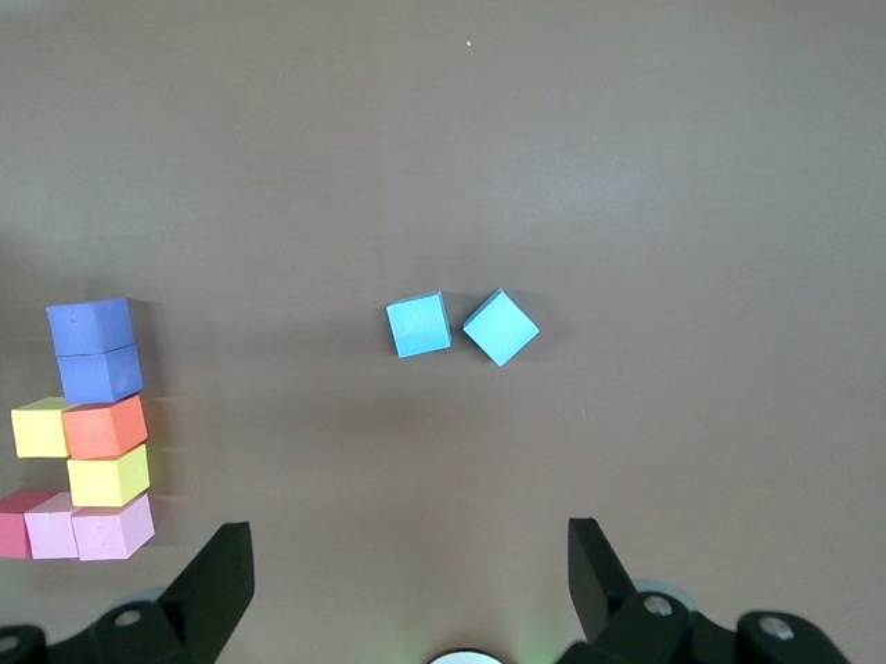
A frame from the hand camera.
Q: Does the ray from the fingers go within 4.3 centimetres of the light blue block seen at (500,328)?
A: Nope.
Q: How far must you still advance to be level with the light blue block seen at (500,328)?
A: 0.437 metres.
